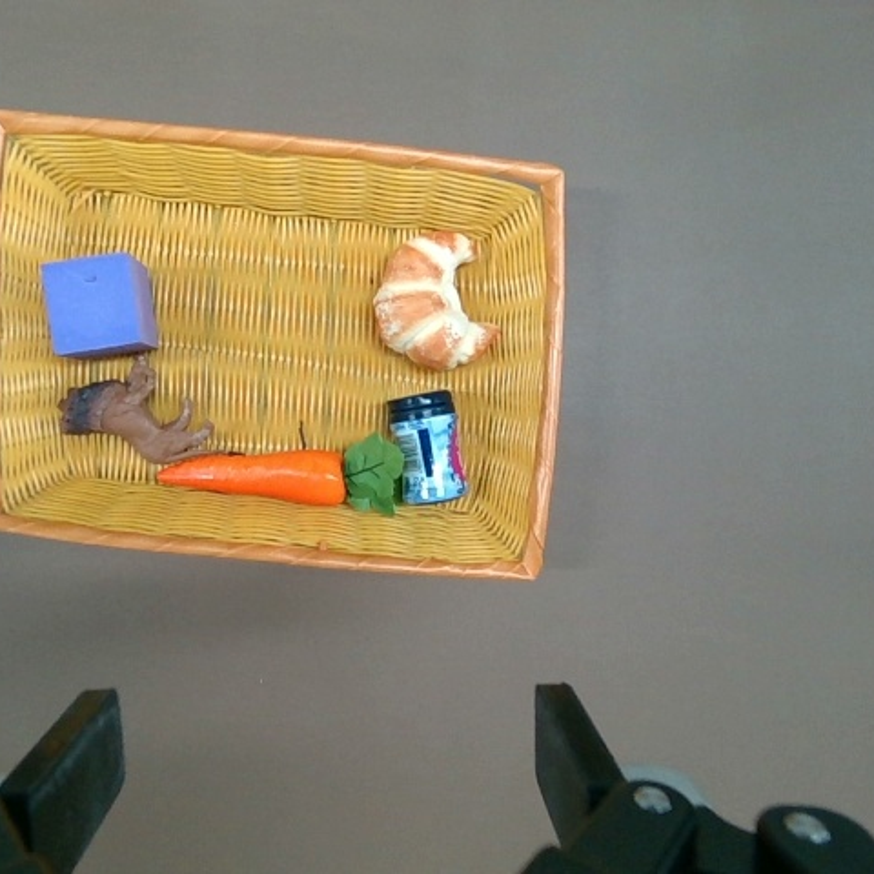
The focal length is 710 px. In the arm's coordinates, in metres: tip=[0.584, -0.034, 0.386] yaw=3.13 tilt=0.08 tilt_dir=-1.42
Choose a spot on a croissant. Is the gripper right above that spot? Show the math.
Croissant: at (423, 323)
Spot straight below the gripper: (364, 501)
Error right in the picture: about 0.044 m
Error up in the picture: about 0.128 m
Picture right, in the arm's axes = (cos(yaw), sin(yaw)) = (cos(3.13), sin(3.13)) = (-1.000, 0.012)
Picture up, in the arm's axes = (-sin(yaw), cos(yaw)) = (-0.012, -1.000)
Move = error right * picture right + error up * picture up = 0.044 * (-1.000, 0.012) + 0.128 * (-0.012, -1.000) = (-0.046, -0.127) m
New position = tip + move = (0.584, -0.034) + (-0.046, -0.127) = (0.538, -0.161) m
Distance to move = sqrt((-0.046)^2 + (-0.127)^2) = 0.135 m
Lined up (within 0.02 m)? 0.135 >= 0.02, so no
